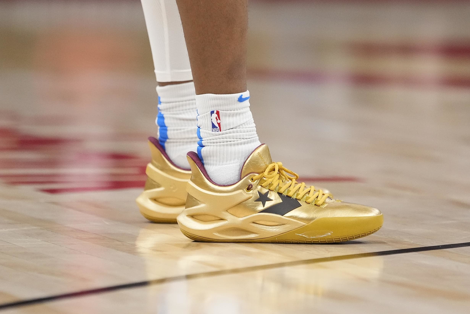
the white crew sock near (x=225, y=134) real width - 0.09m
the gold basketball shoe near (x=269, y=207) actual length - 0.30m
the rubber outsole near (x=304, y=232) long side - 0.30m
